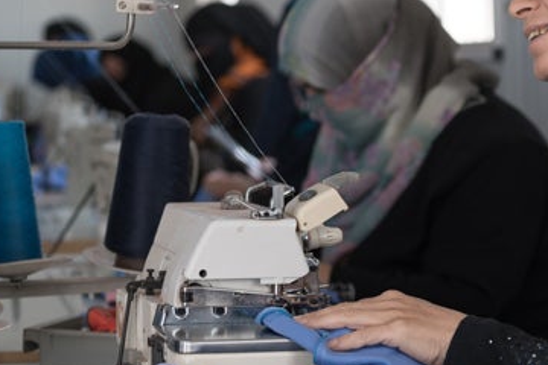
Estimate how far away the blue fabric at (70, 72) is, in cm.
702.3
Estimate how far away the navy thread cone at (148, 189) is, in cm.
242.0
